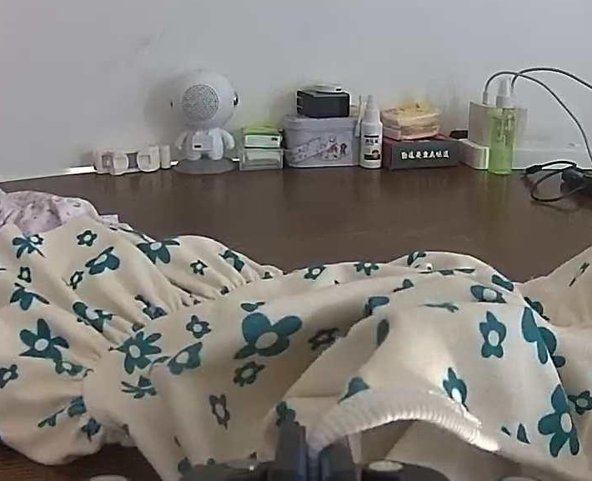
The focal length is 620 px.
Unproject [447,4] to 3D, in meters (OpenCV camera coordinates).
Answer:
(0.216, -0.345, 0.836)

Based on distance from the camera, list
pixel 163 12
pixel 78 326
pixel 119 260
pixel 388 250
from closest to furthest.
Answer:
pixel 78 326 < pixel 119 260 < pixel 388 250 < pixel 163 12

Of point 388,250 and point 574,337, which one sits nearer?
point 574,337

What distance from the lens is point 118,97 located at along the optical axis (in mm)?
785

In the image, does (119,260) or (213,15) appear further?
(213,15)

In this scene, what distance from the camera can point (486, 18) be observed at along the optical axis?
0.853 meters

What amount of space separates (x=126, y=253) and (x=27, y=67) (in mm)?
501

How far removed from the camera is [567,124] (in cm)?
93.4

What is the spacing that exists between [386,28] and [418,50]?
0.057 m

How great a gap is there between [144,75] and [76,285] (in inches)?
19.95

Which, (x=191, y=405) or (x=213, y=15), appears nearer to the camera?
(x=191, y=405)

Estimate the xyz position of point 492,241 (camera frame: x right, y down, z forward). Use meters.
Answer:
(0.178, -0.001, 0.544)

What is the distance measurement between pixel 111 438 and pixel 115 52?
62.4 centimetres

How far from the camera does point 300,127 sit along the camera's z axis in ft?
2.568

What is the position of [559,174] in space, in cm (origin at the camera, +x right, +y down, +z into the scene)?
(35.9, -9.5, 79.3)

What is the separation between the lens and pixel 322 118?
785 mm

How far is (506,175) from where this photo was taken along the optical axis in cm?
77.9

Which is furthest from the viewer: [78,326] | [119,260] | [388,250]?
[388,250]

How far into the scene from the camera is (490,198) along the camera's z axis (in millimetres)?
679

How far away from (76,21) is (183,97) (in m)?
0.183

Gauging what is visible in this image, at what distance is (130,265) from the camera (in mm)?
373

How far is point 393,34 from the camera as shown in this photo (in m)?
0.837

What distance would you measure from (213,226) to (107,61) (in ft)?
1.118
